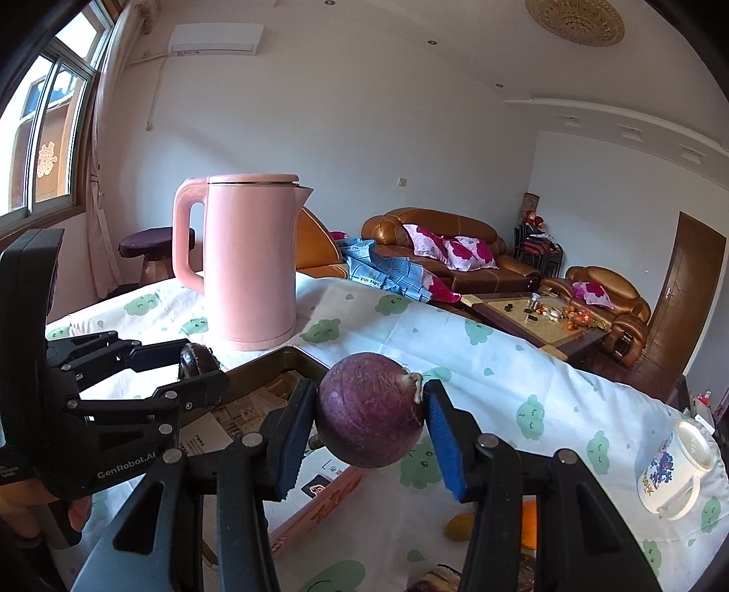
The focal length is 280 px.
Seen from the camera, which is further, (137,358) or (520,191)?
(520,191)

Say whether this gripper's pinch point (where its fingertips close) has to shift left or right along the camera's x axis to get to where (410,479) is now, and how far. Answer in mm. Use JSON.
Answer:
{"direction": "right", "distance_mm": 37}

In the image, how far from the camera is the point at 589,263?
301.1cm

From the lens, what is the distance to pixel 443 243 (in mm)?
2524

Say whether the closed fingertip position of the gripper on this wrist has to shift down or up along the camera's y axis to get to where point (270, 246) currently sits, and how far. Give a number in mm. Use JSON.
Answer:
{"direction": "up", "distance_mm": 118}

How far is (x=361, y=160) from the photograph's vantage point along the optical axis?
2.402 metres

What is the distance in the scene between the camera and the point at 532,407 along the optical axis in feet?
1.006

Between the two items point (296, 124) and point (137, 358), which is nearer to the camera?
point (137, 358)

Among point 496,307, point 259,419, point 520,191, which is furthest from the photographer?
point 520,191

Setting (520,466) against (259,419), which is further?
(259,419)

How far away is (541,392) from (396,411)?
31.3cm

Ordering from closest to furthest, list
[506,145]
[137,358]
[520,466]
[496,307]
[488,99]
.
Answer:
1. [520,466]
2. [137,358]
3. [496,307]
4. [488,99]
5. [506,145]

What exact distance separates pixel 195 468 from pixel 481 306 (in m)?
1.672

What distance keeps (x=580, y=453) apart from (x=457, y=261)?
2.411 m

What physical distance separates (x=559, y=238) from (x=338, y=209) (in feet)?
10.771

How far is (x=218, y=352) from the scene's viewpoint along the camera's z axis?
33.3cm

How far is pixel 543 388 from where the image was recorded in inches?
12.27

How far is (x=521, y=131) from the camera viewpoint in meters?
3.152

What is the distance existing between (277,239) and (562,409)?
1.401ft

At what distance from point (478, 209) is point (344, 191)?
191.5 centimetres

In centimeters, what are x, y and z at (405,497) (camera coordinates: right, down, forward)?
(3.2, 15.6, 20.0)

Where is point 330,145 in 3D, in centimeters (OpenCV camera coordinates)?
(-34.0, -153.4, 219.6)

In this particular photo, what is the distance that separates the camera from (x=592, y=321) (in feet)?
5.215

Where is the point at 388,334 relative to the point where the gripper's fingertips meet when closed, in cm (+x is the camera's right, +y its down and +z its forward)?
(2.8, -0.7, 26.6)

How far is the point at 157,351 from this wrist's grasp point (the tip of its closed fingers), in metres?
0.152

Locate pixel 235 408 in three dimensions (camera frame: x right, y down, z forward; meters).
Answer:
(-0.136, 0.097, 0.253)

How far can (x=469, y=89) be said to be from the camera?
8.132 ft
